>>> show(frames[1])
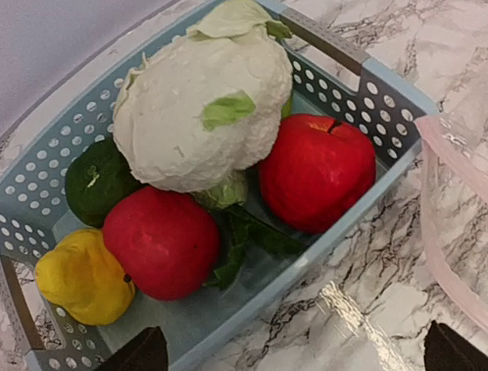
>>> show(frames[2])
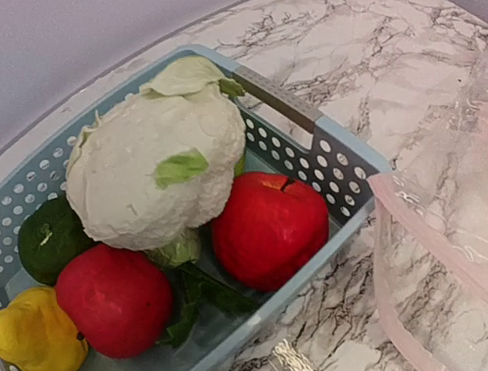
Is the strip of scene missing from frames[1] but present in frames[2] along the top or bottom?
top

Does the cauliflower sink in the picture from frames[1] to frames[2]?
yes

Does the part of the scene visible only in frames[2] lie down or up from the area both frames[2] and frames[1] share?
up

